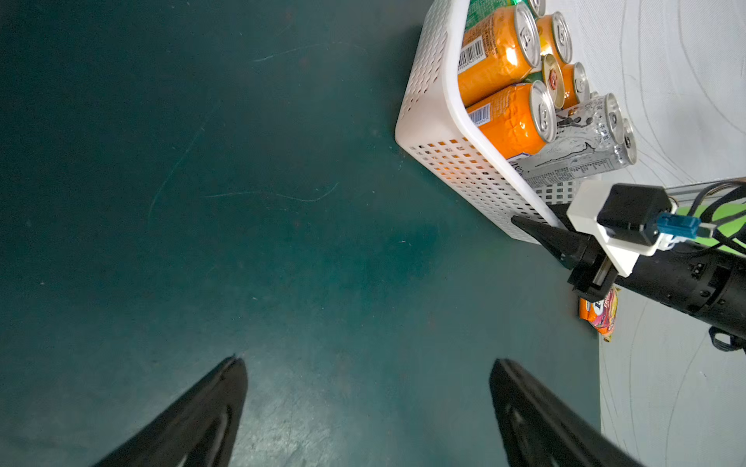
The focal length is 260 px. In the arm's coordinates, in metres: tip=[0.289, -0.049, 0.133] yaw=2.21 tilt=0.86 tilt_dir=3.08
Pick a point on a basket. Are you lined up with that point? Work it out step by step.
Basket: at (429, 100)
Where the gripper would land if it went straight down: (268, 320)
Offset right in the picture: about 0.101 m
Offset up in the picture: about 0.166 m
Picture right, in the arm's axes = (cos(yaw), sin(yaw)) = (cos(2.21), sin(2.21)) = (-0.597, 0.803)
Picture up, in the arm's axes = (-sin(yaw), cos(yaw)) = (-0.803, -0.597)
Move = offset right * picture right + offset up * picture up = 0.101 * (-0.597, 0.803) + 0.166 * (-0.803, -0.597) = (-0.194, -0.018) m
Target = tip + move = (0.289, -0.049) + (-0.194, -0.018) = (0.095, -0.067) m
Length of the move = sqrt((-0.194)^2 + (-0.018)^2) = 0.195 m
Lined up (within 0.02 m)? 0.195 >= 0.02, so no
